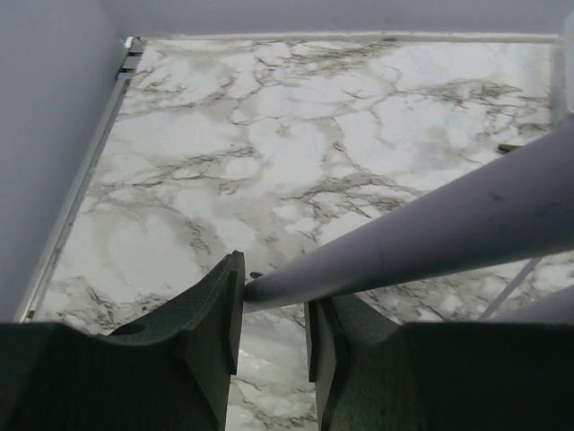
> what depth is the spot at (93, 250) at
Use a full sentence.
The range from the camera to the spot at (93, 250) is 324 millimetres.
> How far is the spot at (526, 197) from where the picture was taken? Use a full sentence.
Along the camera's viewing axis, the spot at (526, 197) is 45 millimetres out.
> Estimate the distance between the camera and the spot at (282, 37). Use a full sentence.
Along the camera's viewing axis, the spot at (282, 37) is 429 millimetres out.
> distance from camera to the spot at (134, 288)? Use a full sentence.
The spot at (134, 288) lies at roughly 305 millimetres from the camera.
